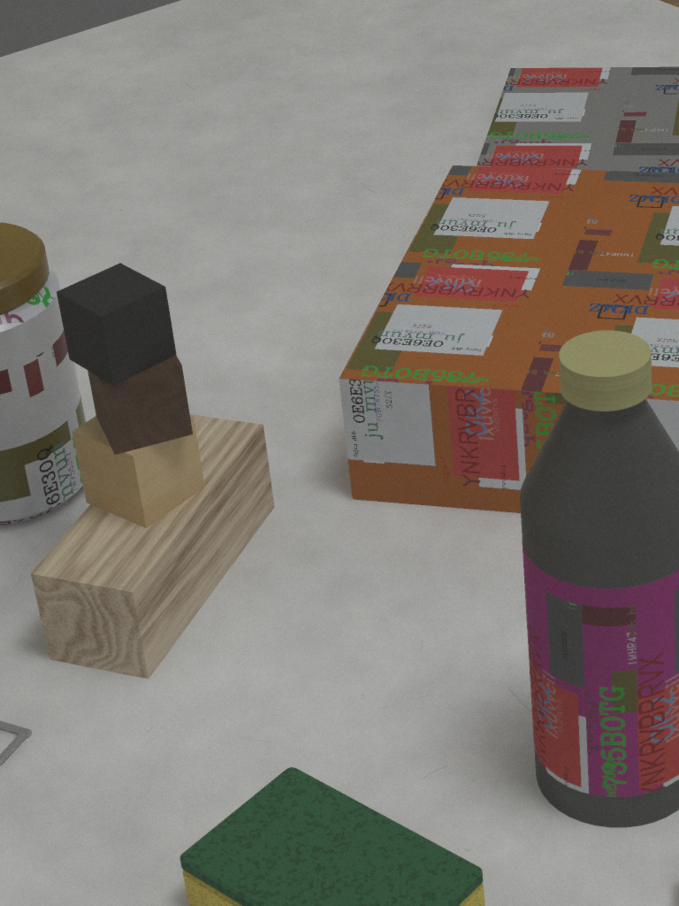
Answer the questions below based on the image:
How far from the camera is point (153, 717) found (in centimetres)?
82.1

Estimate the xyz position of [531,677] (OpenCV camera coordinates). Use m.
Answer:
(0.069, 0.081, 0.737)

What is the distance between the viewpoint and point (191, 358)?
3.477ft

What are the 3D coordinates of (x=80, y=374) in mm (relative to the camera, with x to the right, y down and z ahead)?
(-134, -40, 1057)

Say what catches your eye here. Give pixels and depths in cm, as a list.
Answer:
- cube [143,407]: 83.0 cm

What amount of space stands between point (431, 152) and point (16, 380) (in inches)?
16.50

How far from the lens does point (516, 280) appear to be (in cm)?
95.9

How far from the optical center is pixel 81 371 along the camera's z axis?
41.73 inches

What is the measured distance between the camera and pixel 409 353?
912mm

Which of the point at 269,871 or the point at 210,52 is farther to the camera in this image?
the point at 210,52

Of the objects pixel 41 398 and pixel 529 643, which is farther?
pixel 41 398

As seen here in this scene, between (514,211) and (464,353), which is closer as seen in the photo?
(464,353)

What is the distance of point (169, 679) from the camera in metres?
0.840

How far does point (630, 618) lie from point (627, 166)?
1.740 feet

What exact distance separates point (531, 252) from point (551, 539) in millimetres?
322

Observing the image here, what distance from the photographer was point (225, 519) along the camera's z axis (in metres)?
0.890

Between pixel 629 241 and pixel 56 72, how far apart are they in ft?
1.858

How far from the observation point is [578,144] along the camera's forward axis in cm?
120.1
